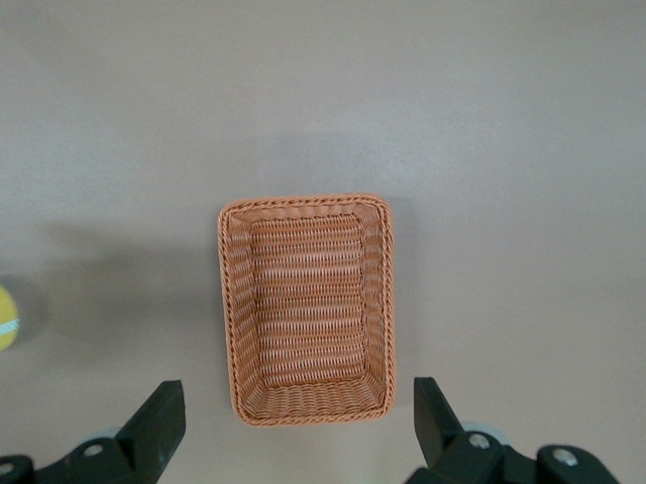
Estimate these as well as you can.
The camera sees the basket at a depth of 61 cm.
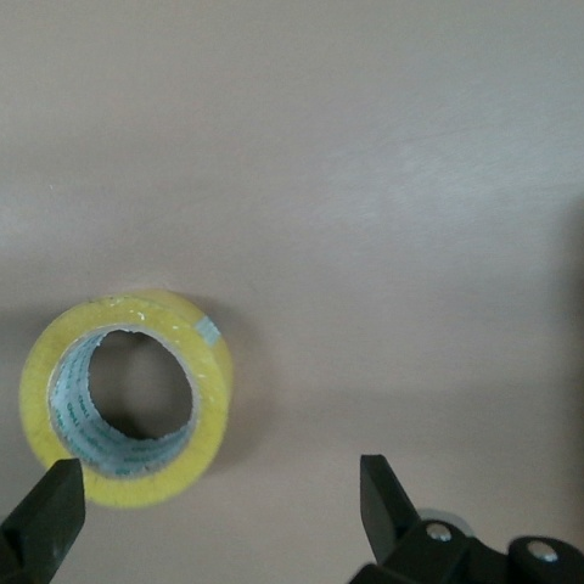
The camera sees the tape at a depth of 24 cm.
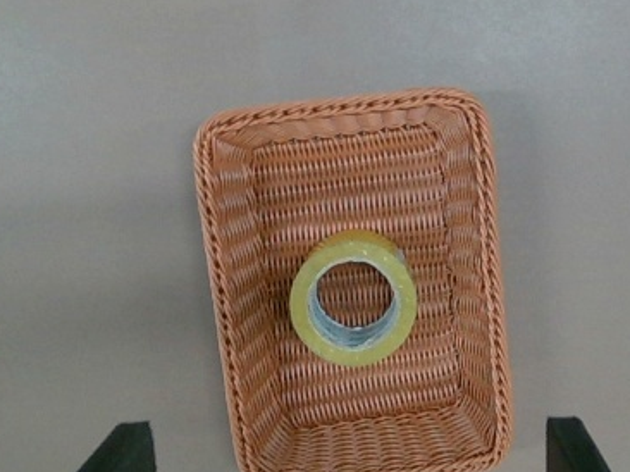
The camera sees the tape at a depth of 58 cm.
